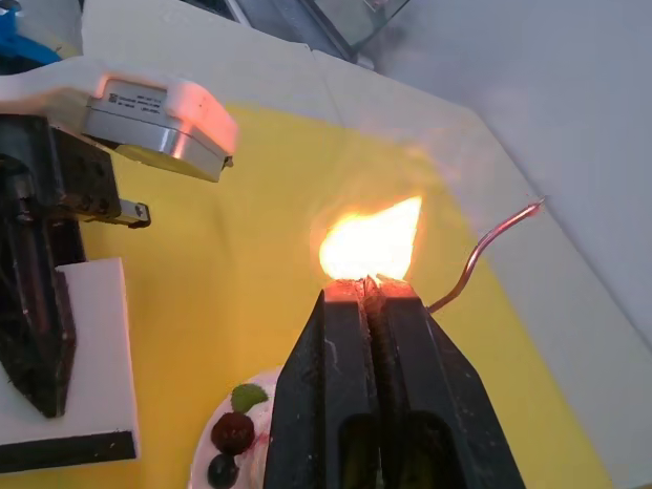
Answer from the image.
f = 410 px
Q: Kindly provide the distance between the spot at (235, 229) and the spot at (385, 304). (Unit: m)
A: 0.233
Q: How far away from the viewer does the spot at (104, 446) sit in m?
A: 0.141
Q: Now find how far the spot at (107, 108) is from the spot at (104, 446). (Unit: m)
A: 0.116
